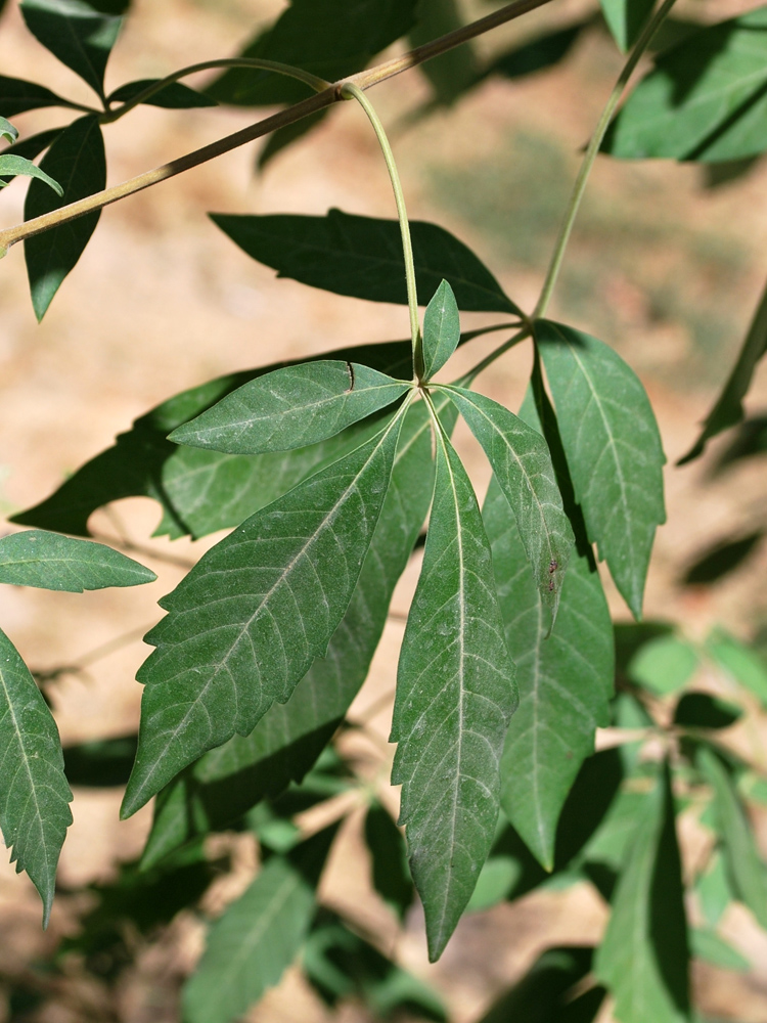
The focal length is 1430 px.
What's the actual width across the green leaflet at [452, 705]? Use meters. Format: JSON
Answer: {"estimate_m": 0.019}
Depth reading at the green leaflet at [452, 705]? Use meters. Format: JSON
Answer: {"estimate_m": 0.232}
Roughly how long would you say the green leaflet at [452, 705] is? Use meters. Format: JSON
Answer: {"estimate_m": 0.085}
